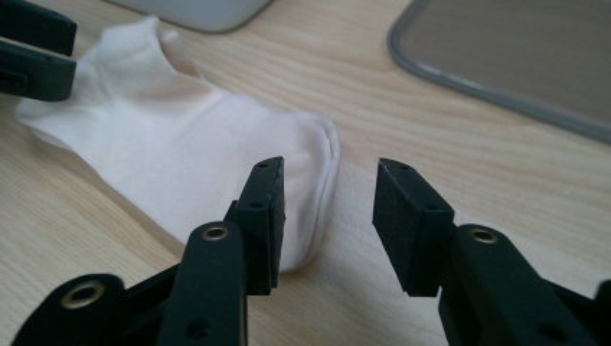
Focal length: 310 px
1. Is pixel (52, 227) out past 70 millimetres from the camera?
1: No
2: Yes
2
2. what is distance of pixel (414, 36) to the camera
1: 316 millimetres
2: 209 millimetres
2
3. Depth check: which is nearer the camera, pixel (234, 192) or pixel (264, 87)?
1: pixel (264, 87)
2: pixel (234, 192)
2
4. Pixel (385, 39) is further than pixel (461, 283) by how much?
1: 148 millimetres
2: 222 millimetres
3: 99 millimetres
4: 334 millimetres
1
